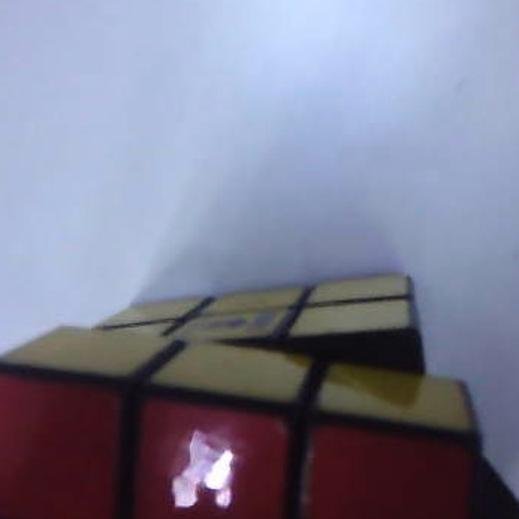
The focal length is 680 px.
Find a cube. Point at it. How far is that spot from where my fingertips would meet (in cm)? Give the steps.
Where the fingertips would meet: at (239, 445), depth ≈ 9.6 cm
Cube: at (395, 440), depth ≈ 7.1 cm
Forward = object depth − fingertip depth = 7.1 − 9.6 = -2.5 cm
Right of the fingertips ≈ 1.9 cm
Down from the fingertips ≈ -1.0 cm
Total distance = √(forward² + right² + down²) = √((-2.5)² + 1.9² + (-1.0)²) = 3.3 cm
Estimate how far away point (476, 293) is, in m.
0.128
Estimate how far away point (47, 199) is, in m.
0.135
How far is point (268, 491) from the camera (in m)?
0.073
